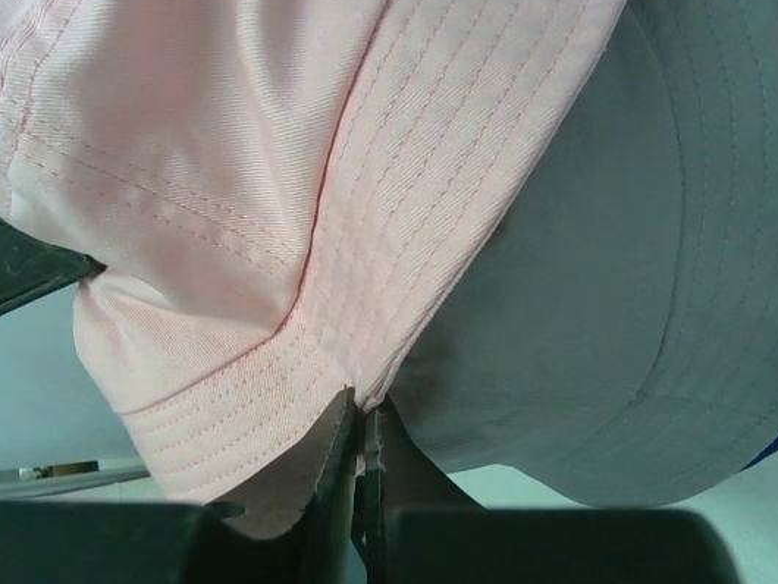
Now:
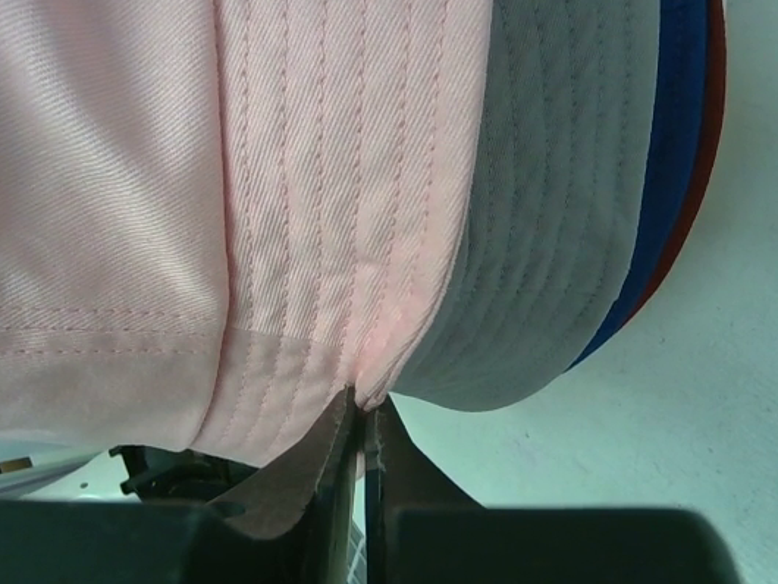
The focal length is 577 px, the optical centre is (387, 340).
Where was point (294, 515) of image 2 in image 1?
on the gripper
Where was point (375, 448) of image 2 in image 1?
on the gripper
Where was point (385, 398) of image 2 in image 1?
on the gripper
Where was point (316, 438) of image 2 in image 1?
on the gripper
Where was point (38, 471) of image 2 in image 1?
[105, 476]
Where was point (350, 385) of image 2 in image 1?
moved
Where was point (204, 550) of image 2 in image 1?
on the gripper
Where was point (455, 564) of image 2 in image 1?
on the gripper
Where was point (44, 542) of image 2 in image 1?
on the gripper
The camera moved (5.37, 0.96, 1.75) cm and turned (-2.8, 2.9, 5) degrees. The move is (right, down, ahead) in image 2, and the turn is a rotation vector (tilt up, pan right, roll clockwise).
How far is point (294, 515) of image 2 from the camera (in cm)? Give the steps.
Match in image 1: it moves with the camera, so can't triangulate
Depth ≈ 7.0 cm
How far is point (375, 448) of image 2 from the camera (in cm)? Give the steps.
Match in image 1: it moves with the camera, so can't triangulate
Depth ≈ 10.3 cm
